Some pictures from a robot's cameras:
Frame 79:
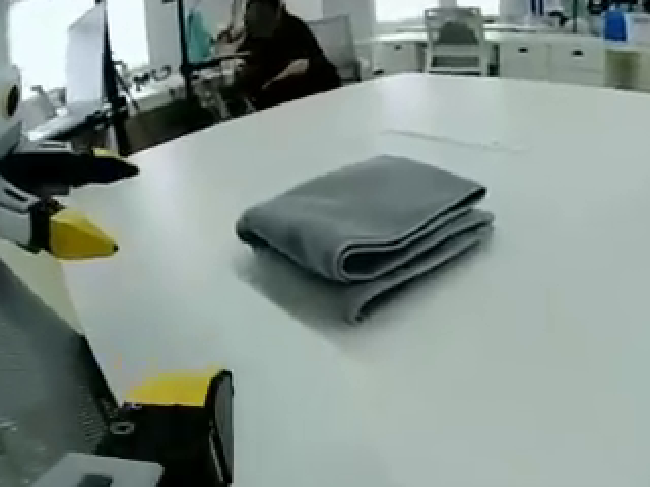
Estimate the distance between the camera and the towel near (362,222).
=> 34.0 cm.
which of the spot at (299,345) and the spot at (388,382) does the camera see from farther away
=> The spot at (299,345).
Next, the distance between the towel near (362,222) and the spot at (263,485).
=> 21.2 cm.
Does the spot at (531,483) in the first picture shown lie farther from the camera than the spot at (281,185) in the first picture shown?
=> No.
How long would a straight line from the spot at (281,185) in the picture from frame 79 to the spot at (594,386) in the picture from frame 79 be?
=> 45.6 cm.
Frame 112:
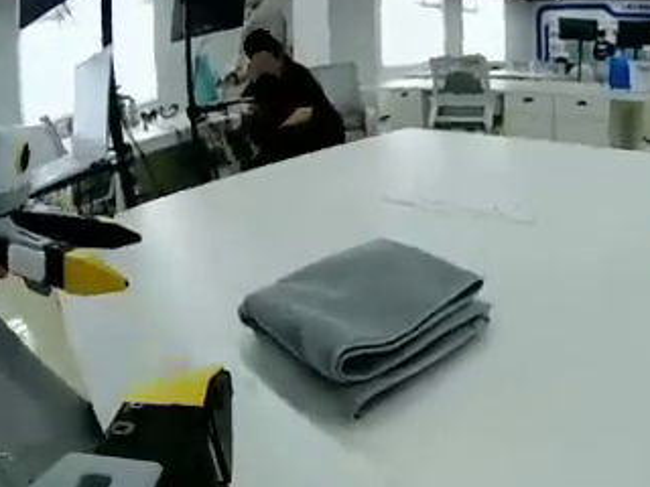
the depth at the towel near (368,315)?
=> 35.3 cm.
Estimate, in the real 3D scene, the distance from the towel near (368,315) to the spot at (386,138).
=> 105.7 cm.
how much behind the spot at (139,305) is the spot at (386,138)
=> 82.1 cm.
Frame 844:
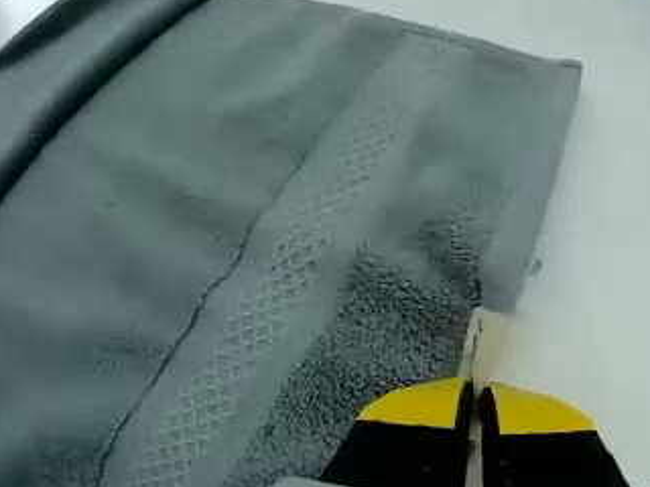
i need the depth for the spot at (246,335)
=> 13.5 cm.
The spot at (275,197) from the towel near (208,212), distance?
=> 2.7 cm.
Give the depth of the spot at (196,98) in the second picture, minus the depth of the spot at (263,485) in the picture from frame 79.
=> 177.3 cm.
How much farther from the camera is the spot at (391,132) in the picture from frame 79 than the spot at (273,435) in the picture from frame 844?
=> 60.5 cm.
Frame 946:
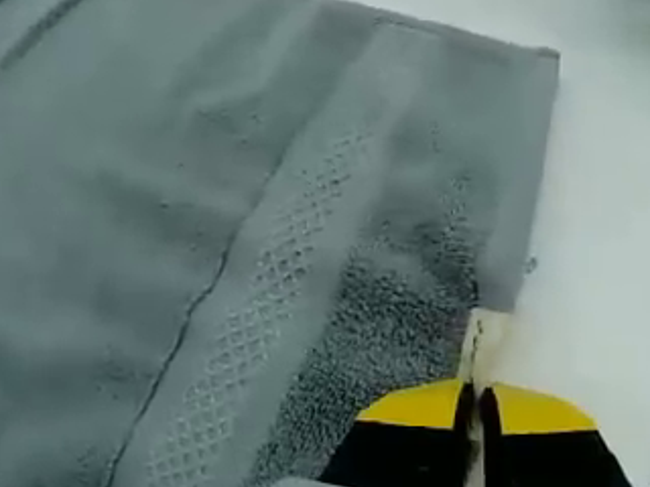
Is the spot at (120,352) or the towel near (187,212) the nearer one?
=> The spot at (120,352).
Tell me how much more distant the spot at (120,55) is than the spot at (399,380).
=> 9.8 cm.
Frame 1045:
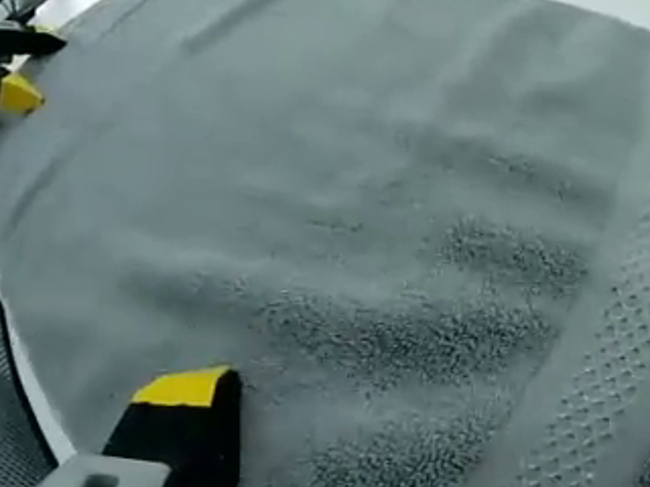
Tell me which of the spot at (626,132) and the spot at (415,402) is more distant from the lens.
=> The spot at (626,132).
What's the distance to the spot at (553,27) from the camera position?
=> 19.5 cm.
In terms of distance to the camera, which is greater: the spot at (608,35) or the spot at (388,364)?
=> The spot at (608,35).
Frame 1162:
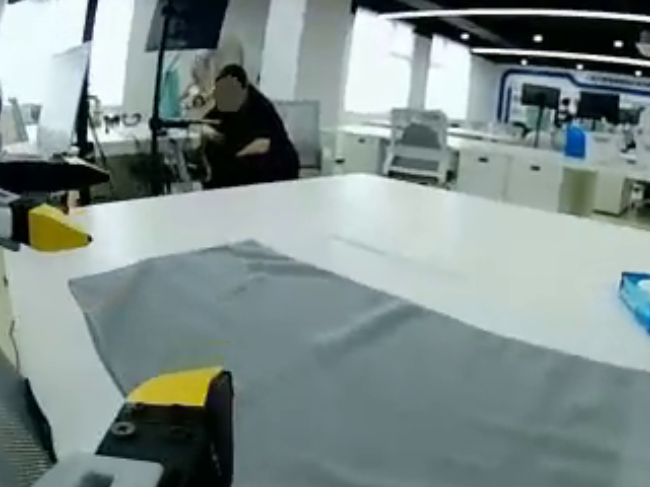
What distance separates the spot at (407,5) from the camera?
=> 495.8 cm.
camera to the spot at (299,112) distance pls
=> 283.5 cm.
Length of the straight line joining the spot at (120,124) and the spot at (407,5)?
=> 408.1 cm.
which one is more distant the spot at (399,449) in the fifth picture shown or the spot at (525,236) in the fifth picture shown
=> The spot at (525,236) in the fifth picture shown.
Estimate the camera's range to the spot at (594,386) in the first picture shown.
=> 20.1 cm.
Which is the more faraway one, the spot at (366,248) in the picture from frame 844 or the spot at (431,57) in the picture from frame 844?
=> The spot at (431,57) in the picture from frame 844.
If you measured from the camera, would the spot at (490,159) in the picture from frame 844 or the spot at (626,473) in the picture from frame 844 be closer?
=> The spot at (626,473) in the picture from frame 844.
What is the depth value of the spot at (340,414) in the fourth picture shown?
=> 12.3 cm.
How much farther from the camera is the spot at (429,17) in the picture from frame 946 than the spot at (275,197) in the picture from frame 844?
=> 4.6 cm.
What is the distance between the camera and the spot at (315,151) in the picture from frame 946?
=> 16.9 cm.
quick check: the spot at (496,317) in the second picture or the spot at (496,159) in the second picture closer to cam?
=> The spot at (496,317) in the second picture.
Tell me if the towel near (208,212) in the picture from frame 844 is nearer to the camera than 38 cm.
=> Yes.
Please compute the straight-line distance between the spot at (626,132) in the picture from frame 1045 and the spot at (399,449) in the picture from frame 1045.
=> 15.2 cm.
